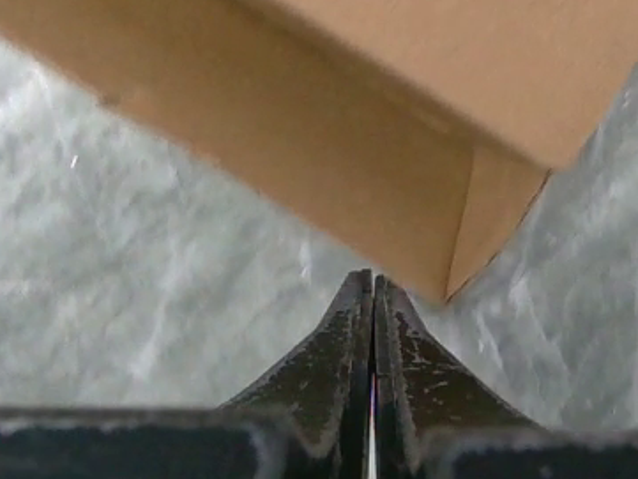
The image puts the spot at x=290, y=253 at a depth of 18.6 centimetres.
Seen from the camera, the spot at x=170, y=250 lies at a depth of 18.6 centimetres.
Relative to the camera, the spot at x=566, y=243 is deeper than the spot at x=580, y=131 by 6.8 centimetres.
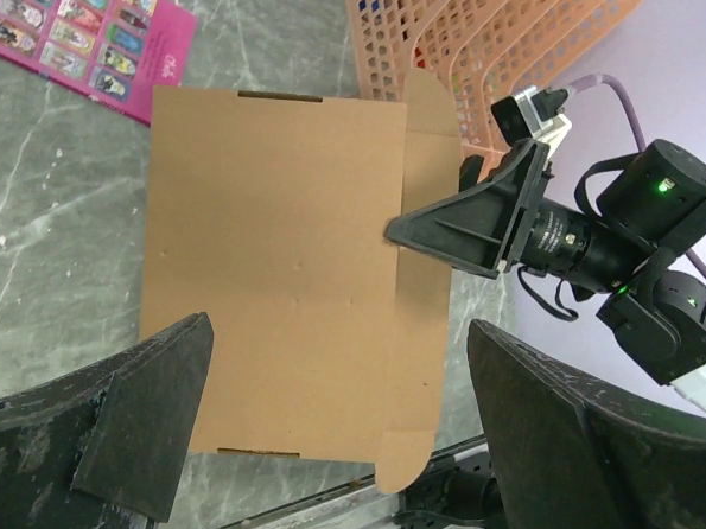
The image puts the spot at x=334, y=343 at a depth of 32.8 centimetres.
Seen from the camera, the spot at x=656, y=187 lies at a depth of 32.6 centimetres.
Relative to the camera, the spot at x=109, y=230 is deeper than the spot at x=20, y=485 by 32.2 centimetres.
